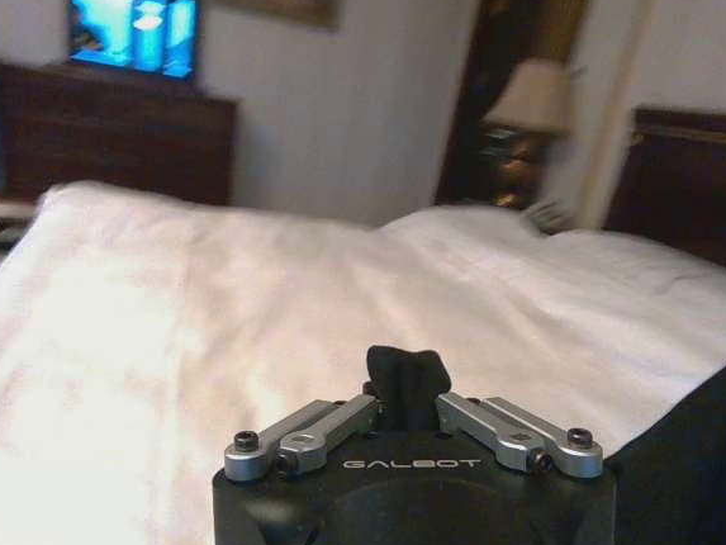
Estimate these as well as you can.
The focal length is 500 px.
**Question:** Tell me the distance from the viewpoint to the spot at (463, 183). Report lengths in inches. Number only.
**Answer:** 141.1

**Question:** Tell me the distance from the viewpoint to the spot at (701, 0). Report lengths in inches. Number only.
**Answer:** 74.9

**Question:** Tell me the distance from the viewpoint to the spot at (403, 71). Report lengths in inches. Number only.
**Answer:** 136.3

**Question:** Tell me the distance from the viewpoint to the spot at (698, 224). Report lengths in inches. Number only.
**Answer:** 71.7

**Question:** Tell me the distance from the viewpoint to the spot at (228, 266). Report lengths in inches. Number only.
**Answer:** 40.5

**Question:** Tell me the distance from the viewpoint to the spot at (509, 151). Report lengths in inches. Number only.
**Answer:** 100.0

